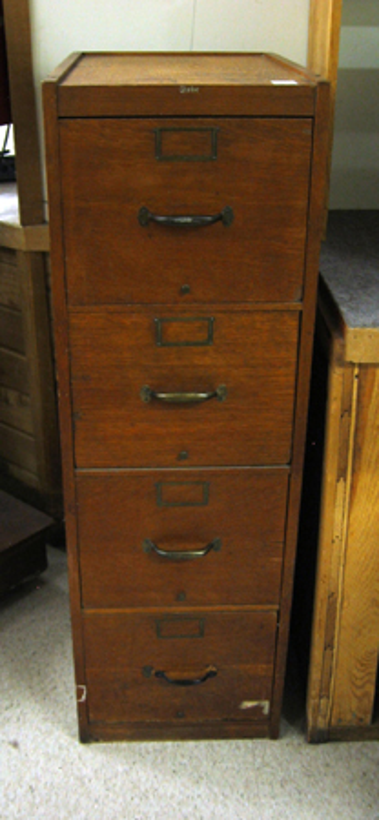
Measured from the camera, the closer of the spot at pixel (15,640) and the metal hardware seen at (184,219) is the metal hardware seen at (184,219).
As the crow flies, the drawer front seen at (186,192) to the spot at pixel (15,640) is 1.1 meters.
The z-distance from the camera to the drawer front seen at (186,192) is 1.7 meters.
